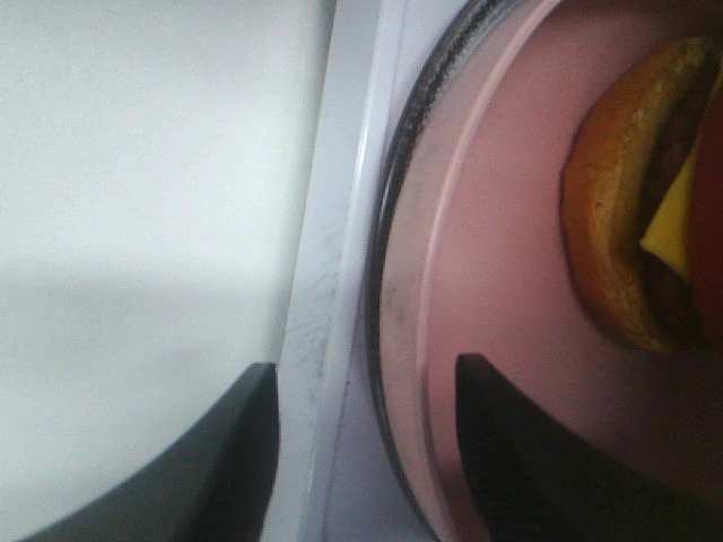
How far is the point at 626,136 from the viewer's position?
0.177 meters

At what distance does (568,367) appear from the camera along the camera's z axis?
20.8 centimetres

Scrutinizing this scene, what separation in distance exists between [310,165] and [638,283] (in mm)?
119

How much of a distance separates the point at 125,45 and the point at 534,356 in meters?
0.168

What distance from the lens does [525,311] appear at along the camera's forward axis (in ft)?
0.643

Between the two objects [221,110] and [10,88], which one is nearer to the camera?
[10,88]

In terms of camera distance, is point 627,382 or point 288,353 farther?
point 627,382

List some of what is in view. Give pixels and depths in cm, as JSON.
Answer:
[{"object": "pink plate", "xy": [497, 225], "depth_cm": 18.6}, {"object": "burger", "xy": [616, 213], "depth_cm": 18.0}]

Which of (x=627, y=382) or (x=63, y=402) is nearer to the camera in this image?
(x=63, y=402)

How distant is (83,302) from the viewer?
0.566 feet

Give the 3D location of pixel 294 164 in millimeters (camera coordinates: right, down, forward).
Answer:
(-25, -32, 206)

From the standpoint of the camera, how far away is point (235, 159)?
0.194m

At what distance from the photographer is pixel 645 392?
0.216 meters

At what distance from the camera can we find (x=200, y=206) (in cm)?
18.9

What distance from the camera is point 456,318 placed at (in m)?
0.181

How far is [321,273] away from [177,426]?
0.076 meters

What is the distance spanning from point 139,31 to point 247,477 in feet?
0.474

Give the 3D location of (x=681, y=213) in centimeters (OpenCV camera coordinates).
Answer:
(9.1, -1.0, 16.2)
